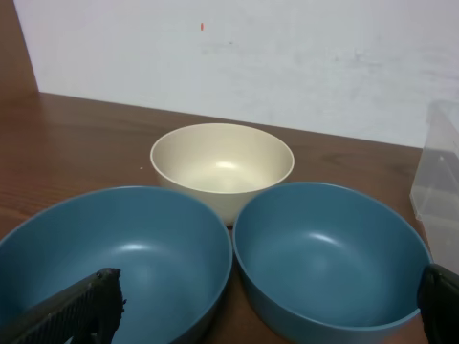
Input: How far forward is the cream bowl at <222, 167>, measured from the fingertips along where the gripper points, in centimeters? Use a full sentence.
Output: Ignoring sideways offset, the cream bowl at <222, 167> is ahead of the fingertips along the approach axis by 33.7cm.
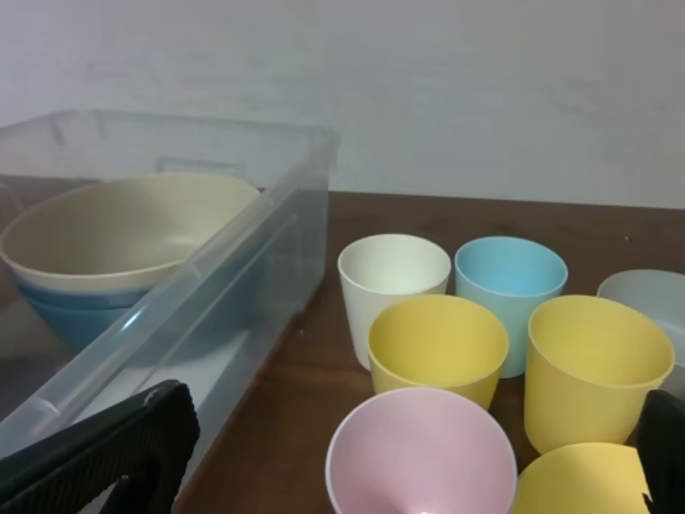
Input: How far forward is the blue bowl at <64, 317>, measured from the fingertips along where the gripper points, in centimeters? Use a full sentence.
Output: Ignoring sideways offset, the blue bowl at <64, 317> is ahead of the fingertips along the approach axis by 15.9cm.
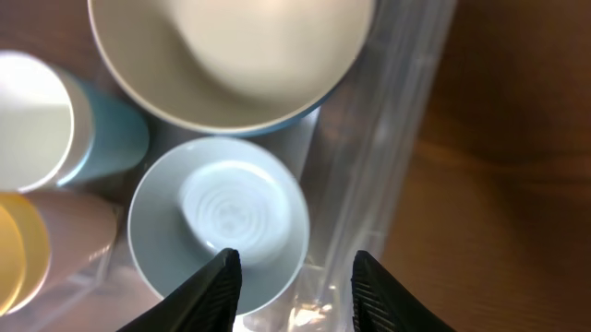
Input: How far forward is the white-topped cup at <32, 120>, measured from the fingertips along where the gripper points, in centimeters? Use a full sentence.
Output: Ignoring sideways offset, the white-topped cup at <32, 120> is ahead of the fingertips along the approach axis by 9.4cm.
